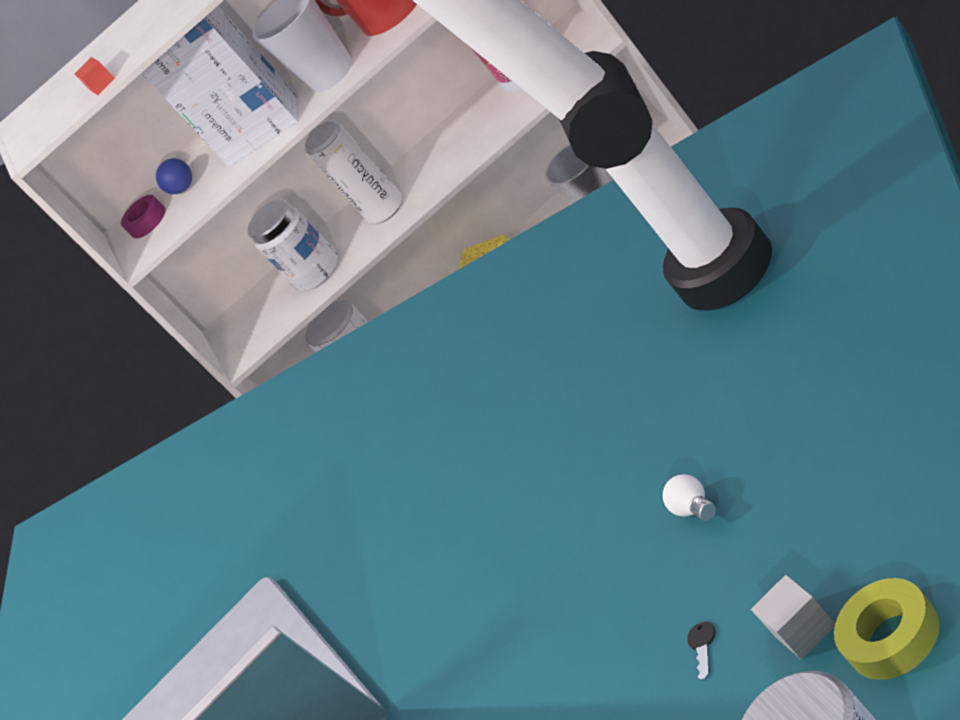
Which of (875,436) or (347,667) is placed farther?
(347,667)

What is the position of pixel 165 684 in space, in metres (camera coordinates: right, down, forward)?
(-0.254, 0.262, 1.756)

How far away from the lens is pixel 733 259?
164.0 cm

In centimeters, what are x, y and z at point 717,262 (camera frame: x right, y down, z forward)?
(18.0, -7.4, 164.7)

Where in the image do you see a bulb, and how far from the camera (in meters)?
(687,498), 1.511 meters

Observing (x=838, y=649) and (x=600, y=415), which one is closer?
(x=838, y=649)

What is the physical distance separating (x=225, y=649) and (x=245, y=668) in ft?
1.18

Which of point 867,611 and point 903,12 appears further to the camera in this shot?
point 903,12

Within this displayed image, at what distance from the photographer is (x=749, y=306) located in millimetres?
1648

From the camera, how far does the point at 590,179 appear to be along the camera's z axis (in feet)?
8.76

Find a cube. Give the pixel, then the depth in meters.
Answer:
[793,616], 1.367 meters

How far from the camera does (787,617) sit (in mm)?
1368

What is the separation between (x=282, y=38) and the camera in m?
2.46

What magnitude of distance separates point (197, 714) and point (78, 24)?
3277 mm

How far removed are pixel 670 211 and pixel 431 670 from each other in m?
0.38

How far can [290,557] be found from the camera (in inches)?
70.47

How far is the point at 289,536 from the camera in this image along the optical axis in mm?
1811

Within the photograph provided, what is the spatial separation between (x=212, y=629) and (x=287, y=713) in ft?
1.04

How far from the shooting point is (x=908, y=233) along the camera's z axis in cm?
159.3
